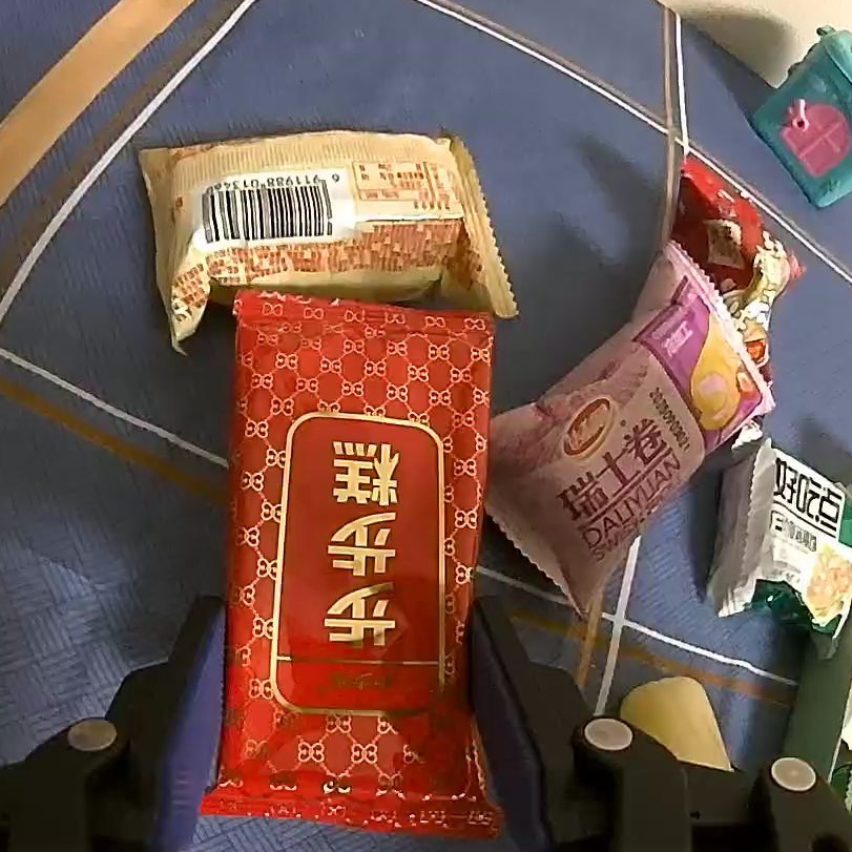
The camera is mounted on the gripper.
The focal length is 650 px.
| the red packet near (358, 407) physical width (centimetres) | 4.7 |
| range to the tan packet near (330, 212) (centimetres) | 14.8 |
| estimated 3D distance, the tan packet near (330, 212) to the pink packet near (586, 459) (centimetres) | 8.8 |
